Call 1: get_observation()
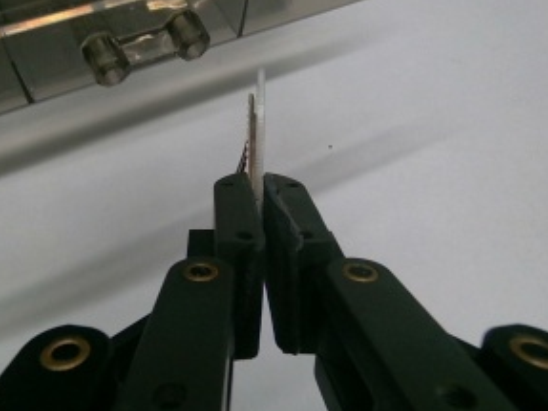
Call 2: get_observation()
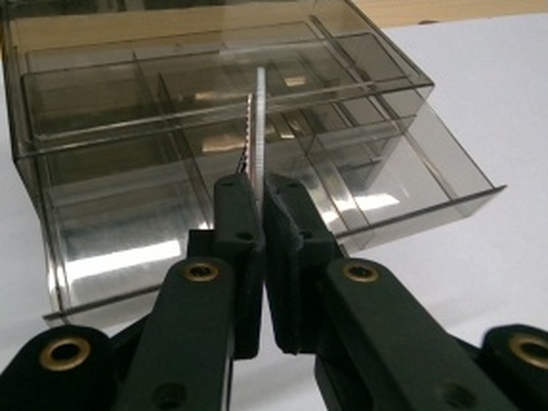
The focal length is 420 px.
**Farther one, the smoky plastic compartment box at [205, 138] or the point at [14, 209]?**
the point at [14, 209]

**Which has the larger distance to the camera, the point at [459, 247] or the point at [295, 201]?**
the point at [459, 247]

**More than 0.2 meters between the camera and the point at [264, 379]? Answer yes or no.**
yes

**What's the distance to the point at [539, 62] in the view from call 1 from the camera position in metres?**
~0.268 meters

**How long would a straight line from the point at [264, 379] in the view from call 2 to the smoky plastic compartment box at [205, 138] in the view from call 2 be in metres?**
~0.141 meters

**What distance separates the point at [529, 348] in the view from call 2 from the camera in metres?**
~0.066 meters

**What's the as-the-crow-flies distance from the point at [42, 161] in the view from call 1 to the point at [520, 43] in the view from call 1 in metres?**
~0.284 meters

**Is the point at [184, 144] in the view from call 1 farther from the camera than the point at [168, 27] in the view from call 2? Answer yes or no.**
no

